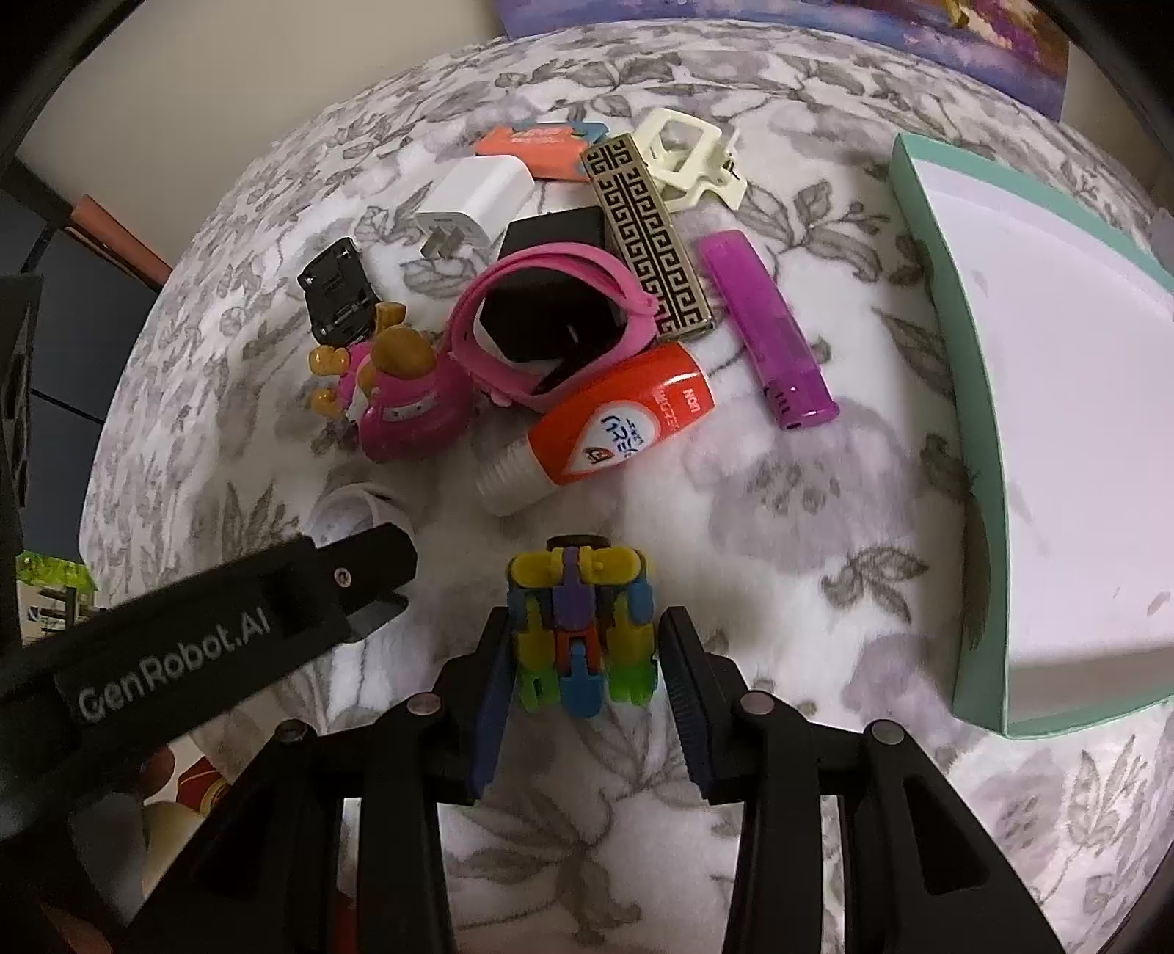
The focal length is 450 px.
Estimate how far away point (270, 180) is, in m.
0.33
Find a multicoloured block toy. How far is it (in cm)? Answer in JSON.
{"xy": [577, 591], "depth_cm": 10.6}
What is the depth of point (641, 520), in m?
0.13
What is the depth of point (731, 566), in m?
0.12
